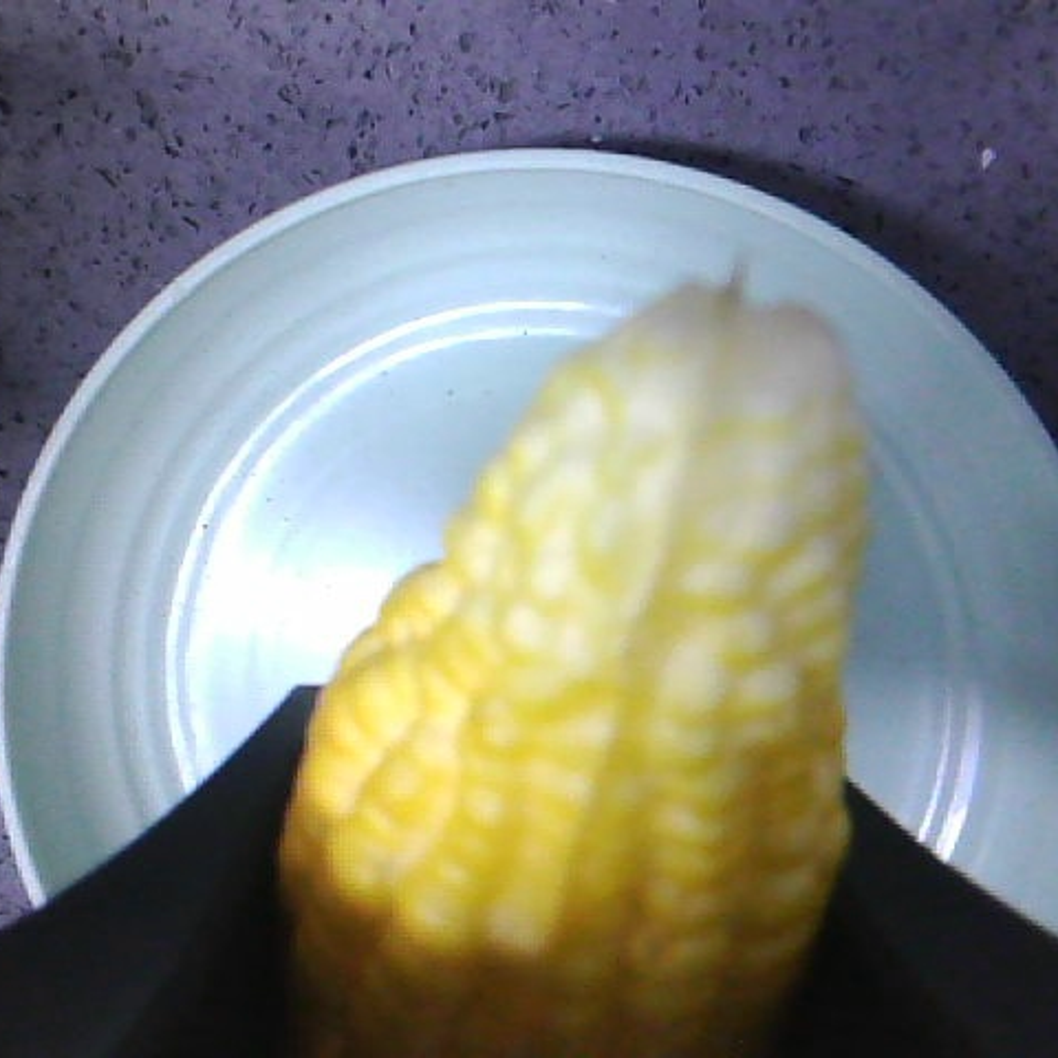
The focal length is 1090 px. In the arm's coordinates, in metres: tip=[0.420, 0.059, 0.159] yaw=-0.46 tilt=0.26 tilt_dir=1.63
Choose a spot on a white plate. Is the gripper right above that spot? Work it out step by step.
White plate: pixel (270, 446)
Where the gripper would land: (530, 765)
Error right in the image: about -0.060 m
Error up in the image: about 0.025 m
Image right, in the arm's axes = (cos(yaw), sin(yaw)) = (cos(-0.46), sin(-0.46)) = (0.896, -0.444)
Image up, in the arm's axes = (-sin(yaw), cos(yaw)) = (0.444, 0.896)
Move = error right * image right + error up * image up = -0.060 * (0.896, -0.444) + 0.025 * (0.444, 0.896) = (-0.043, 0.049) m
New position = tip + move = (0.420, 0.059) + (-0.043, 0.049) = (0.377, 0.108) m
Distance to move = sqrt((-0.043)^2 + 0.049^2) = 0.065 m
Lined up (within 0.02 m)? 0.065 >= 0.02, so no
